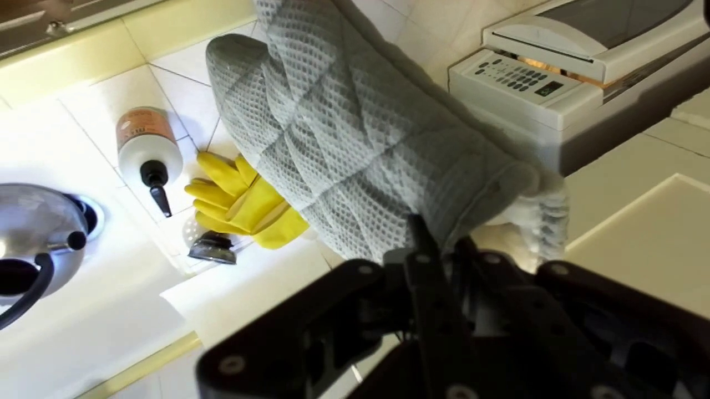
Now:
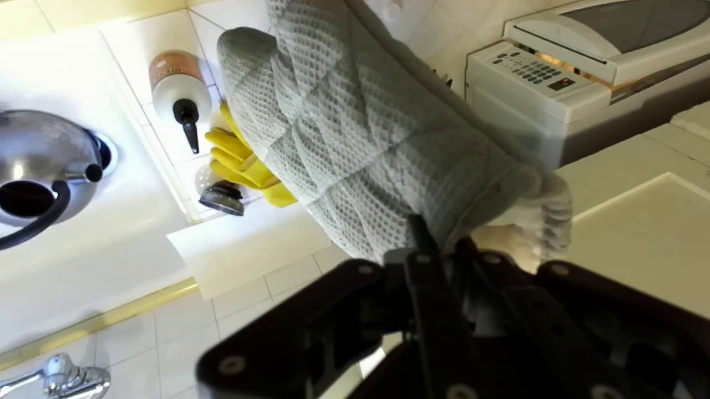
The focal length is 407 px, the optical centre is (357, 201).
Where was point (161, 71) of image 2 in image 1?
[126, 133]
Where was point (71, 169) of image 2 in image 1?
[53, 240]
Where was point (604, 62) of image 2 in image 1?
[591, 60]
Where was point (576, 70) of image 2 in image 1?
[562, 71]
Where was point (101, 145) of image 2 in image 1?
[85, 208]
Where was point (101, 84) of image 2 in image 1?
[76, 147]
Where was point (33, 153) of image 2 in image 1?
[12, 229]
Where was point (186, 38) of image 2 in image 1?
[151, 93]
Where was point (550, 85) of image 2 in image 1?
[537, 91]
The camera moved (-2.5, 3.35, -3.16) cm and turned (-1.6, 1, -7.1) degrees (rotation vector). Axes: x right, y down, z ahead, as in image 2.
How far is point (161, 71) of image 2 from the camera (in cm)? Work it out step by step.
Same point in image 1: (126, 133)
Lens distortion: small
With the camera's turn undone = (126, 133) rotated by (1.6, -1, 7.1) degrees = (126, 92)
Shift in x = 126 - 161 = -35 px
Pixels from centre = 126 - 357 = -231 px
Depth = (focal length * move right - pixels from centre * move ahead) / shift = (407 * (-2.5) - (-231) * (-3.16)) / (-35) = (-1017.5 - 729.96) / (-35) = -1747.46 / (-35) = 49.9 cm
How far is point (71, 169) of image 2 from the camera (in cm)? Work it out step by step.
Same point in image 1: (53, 240)
Lens distortion: small
With the camera's turn undone = (53, 240) rotated by (1.6, -1, 7.1) degrees = (40, 190)
Shift in x = 40 - 71 = -31 px
Pixels from centre = 40 - 357 = -317 px
Depth = (focal length * move right - pixels from centre * move ahead) / shift = (407 * (-2.5) - (-317) * (-3.16)) / (-31) = (-1017.5 - 1001.72) / (-31) = -2019.22 / (-31) = 65.1 cm
